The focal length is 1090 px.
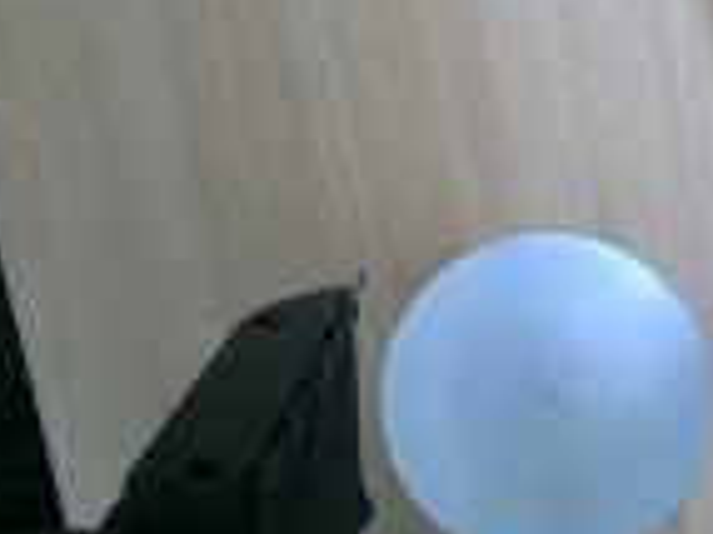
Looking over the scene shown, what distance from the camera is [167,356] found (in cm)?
19.0

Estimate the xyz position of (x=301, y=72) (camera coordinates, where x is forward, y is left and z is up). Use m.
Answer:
(0.187, 0.008, 0.033)

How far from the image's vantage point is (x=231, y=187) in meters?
0.19

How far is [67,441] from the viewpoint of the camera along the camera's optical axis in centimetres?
19.2

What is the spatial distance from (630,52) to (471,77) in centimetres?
2.7

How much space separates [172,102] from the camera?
190 millimetres

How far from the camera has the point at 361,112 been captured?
185 mm

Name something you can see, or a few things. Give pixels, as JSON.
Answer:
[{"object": "small white round container", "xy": [550, 396]}]

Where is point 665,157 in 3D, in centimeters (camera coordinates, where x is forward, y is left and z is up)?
(17.8, -5.2, 1.9)

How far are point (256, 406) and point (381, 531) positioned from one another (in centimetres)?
10.7

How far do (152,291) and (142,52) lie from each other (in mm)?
40

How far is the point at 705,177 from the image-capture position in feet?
0.58

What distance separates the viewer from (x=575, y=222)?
0.18 metres

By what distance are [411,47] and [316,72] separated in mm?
16

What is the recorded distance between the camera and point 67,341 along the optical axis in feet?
0.63
